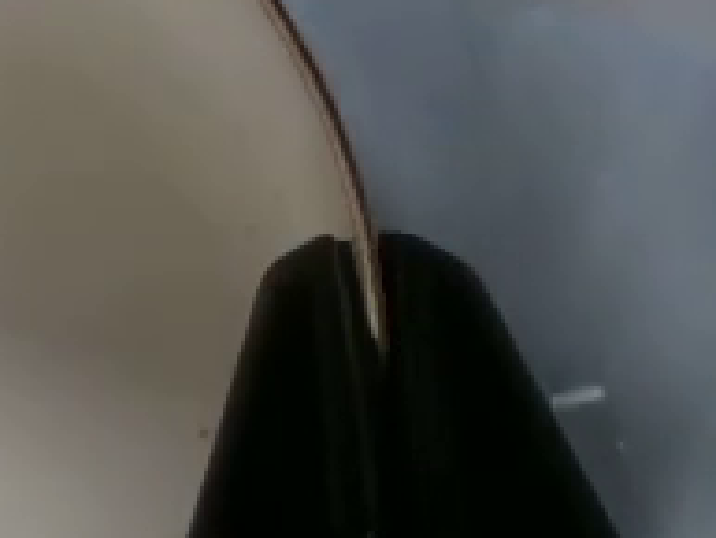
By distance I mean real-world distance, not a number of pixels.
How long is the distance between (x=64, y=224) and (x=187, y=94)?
0.024 meters

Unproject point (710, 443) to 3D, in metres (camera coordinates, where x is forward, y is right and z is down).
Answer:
(0.616, 0.176, 0.088)

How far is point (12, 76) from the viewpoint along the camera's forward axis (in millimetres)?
150

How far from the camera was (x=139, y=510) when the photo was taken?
0.497 ft

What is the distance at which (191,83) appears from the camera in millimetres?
144

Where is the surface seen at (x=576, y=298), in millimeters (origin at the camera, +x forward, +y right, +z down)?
(616, 109, 15)

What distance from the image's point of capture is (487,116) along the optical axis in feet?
1.995

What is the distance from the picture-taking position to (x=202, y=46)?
0.142 metres

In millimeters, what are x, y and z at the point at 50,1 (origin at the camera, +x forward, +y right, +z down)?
(148, -38, -33)

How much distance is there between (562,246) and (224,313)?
481 millimetres

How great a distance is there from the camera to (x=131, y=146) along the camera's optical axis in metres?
0.148

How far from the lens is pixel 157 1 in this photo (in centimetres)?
14.4

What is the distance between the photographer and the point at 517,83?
1.981ft

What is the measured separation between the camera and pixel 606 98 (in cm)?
59.7
